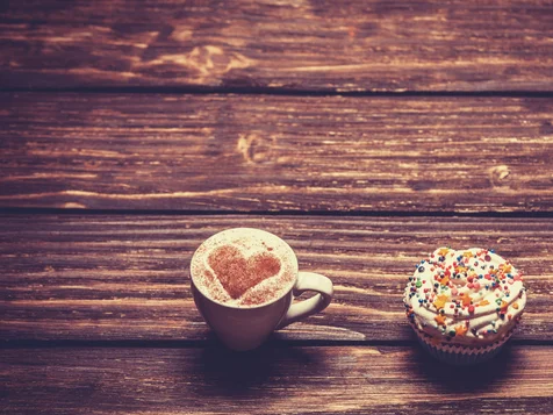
the white ceramic cup width, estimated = 8.5 centimeters
breadth of the cup rim = 7.2 centimeters
object width the cupcake = 8.0 centimeters
